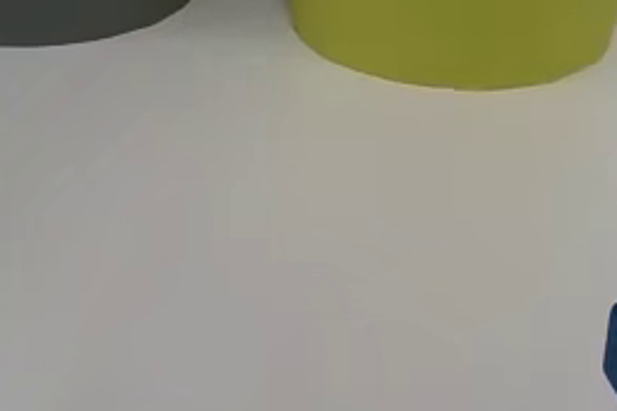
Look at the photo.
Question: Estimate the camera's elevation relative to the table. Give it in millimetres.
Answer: 190 mm

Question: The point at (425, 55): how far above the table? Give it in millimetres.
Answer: 15 mm

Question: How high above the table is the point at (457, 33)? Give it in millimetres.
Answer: 27 mm

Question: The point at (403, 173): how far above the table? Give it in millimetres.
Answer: 0 mm

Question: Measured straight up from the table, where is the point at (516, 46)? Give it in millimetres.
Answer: 20 mm

